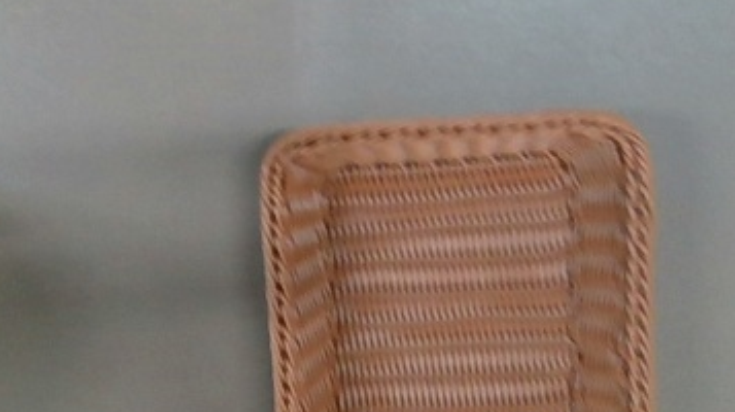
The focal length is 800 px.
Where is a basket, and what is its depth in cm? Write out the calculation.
Location: (458, 266)
Edges: (274, 381), (652, 358)
Apparent size = sqrt((652 - 274)**2 + (381 - 358)**2) = 379 px
Physical size ~ 24.4 cm
Depth = focal length * physical size / apparent size = 800 * 24.4 / 379 = 51.5 cm
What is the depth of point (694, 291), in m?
0.555
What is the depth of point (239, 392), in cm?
58.8
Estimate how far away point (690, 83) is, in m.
0.540
